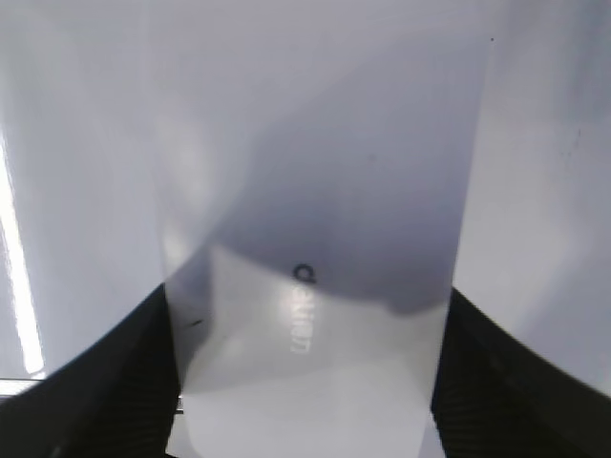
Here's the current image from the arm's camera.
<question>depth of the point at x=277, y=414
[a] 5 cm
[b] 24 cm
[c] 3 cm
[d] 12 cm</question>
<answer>d</answer>
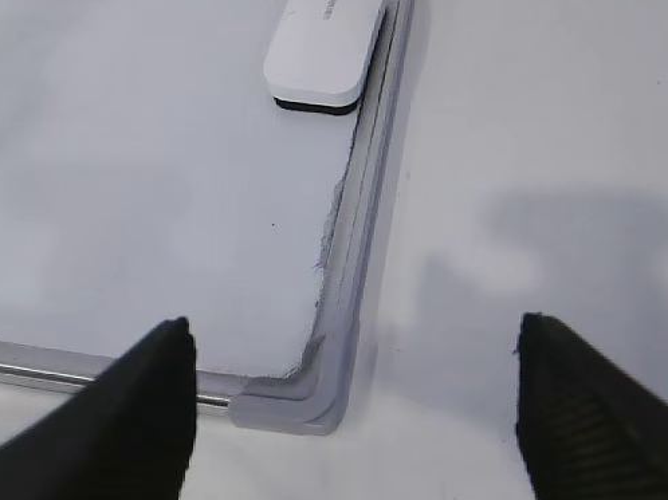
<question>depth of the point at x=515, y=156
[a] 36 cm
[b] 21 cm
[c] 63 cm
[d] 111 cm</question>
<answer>a</answer>
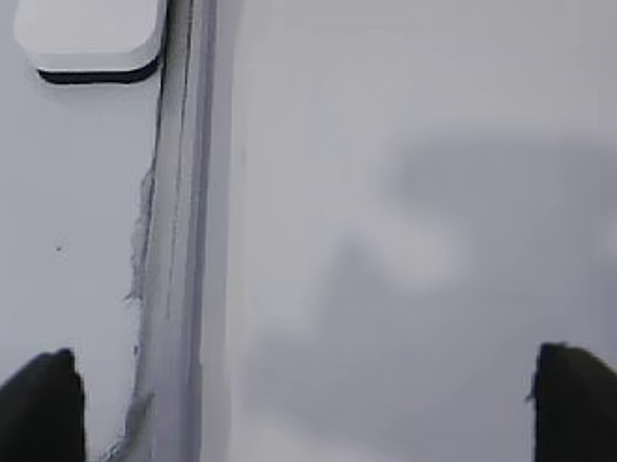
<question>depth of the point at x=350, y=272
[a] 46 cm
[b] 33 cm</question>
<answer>b</answer>
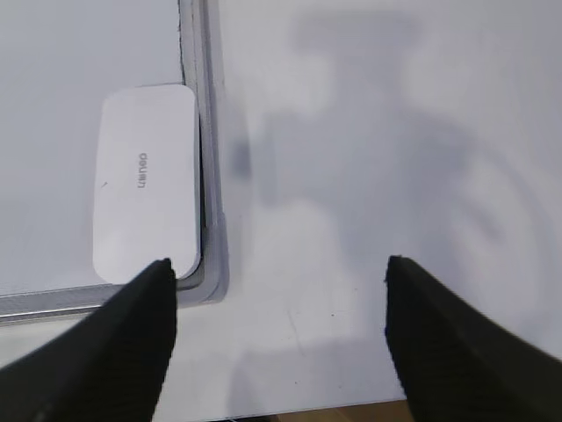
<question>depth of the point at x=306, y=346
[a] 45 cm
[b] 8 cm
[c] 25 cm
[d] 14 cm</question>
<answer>c</answer>
